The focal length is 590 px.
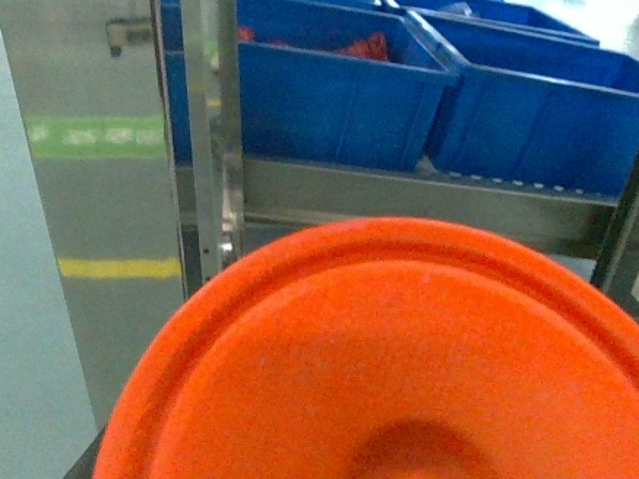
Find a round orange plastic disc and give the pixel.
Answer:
[417, 405]

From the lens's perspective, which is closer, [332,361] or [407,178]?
[332,361]

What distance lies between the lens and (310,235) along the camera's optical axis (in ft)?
0.268

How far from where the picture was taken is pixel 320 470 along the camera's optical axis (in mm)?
78

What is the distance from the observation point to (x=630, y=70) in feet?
3.875

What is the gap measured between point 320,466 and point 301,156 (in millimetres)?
813

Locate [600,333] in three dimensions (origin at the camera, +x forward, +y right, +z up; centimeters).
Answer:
(7.5, 3.5, -1.2)

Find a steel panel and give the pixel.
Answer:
[97,113]

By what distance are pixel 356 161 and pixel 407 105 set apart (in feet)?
0.371

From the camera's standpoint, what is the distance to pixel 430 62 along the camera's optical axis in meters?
0.896

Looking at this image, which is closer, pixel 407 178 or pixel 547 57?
pixel 407 178

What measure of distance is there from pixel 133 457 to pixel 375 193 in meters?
0.803

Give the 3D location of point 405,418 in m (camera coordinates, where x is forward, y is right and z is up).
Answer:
(0.080, 0.011, -0.024)

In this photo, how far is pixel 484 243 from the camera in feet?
0.251

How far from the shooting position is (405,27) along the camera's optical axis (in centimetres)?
105.0

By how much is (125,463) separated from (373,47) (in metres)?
1.071

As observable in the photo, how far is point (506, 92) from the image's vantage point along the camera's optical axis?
33.62 inches

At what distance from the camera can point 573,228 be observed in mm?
940

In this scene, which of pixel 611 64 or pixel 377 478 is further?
pixel 611 64
